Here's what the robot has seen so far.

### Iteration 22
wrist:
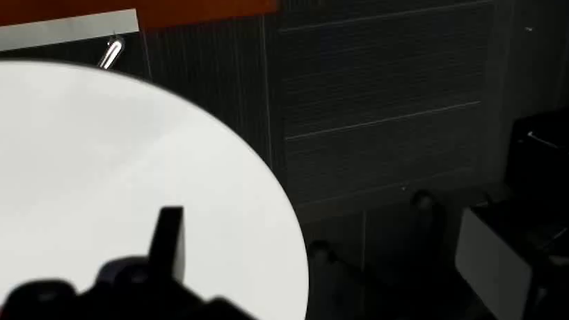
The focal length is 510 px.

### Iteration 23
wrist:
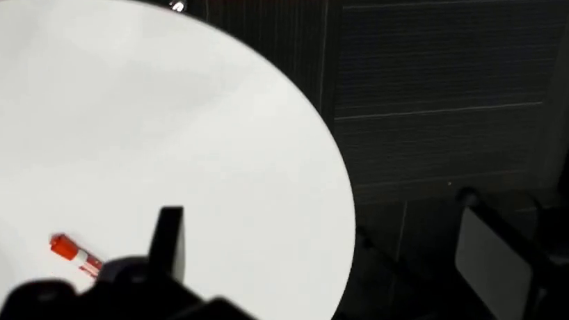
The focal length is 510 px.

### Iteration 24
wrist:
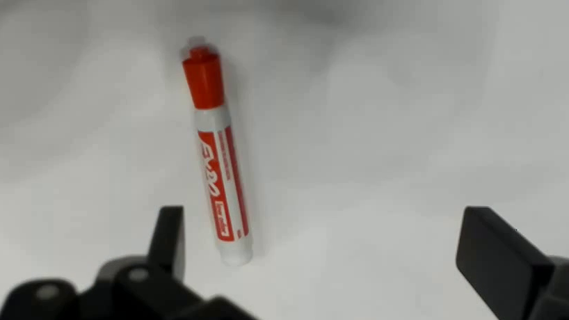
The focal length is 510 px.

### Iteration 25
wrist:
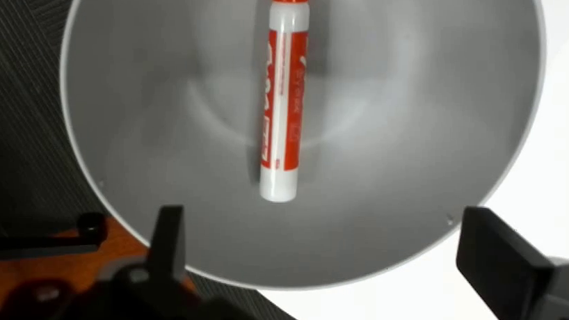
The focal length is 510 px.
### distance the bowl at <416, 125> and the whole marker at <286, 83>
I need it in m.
0.06 m

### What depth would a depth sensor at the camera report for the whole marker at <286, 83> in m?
0.23 m

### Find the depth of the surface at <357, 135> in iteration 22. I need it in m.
1.46 m

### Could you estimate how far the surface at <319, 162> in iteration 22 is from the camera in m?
1.44 m

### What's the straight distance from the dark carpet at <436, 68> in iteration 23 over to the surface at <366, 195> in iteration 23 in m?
0.40 m

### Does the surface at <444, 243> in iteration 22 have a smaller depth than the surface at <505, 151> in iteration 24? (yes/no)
No

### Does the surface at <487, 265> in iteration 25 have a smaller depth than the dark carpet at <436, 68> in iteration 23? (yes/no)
Yes

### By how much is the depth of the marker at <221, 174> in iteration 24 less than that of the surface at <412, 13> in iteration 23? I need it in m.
1.04 m

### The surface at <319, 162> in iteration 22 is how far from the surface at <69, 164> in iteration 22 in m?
1.03 m

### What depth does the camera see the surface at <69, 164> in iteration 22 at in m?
0.45 m

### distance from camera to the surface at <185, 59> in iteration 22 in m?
1.19 m

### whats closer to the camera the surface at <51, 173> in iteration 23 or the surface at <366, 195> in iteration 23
The surface at <51, 173> in iteration 23

